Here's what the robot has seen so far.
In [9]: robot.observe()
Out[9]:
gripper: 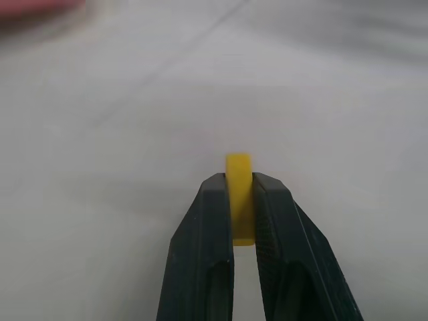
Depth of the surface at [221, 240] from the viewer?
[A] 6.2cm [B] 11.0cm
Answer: [A]
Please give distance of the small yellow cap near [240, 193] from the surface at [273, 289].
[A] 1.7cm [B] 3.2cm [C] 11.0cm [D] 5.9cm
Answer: [B]
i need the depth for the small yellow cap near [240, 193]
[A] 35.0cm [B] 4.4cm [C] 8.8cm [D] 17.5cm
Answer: [C]
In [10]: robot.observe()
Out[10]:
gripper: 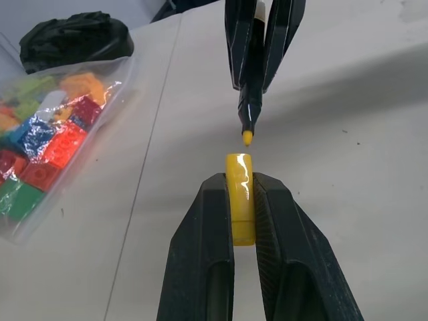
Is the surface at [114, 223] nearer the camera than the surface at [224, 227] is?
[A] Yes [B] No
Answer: [B]
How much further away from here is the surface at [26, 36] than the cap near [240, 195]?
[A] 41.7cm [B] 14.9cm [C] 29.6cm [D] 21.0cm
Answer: [A]
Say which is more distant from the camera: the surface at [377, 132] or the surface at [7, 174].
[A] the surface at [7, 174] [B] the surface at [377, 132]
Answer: [A]
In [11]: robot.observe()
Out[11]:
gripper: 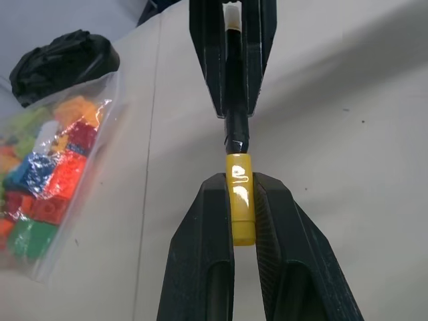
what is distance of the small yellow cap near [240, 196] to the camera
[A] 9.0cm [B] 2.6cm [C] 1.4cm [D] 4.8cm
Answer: [A]
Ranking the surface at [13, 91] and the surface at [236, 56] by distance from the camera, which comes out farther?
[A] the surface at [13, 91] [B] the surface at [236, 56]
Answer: [A]
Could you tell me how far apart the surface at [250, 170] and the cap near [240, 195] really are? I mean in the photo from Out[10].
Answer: 1.0cm
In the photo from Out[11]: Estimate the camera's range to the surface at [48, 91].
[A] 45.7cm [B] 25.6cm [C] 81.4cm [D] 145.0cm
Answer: [A]
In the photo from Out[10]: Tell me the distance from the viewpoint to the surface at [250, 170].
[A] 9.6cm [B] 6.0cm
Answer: [A]
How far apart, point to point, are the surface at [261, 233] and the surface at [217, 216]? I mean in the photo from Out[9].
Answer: 1.5cm
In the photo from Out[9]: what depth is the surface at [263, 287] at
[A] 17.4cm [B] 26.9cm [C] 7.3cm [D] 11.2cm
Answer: [C]
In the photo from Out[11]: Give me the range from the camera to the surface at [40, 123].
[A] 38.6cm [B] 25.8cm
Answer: [A]
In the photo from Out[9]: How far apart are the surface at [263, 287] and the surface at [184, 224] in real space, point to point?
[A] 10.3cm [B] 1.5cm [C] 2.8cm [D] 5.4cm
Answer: [C]
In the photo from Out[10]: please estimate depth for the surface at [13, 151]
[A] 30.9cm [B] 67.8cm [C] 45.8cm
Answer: [A]
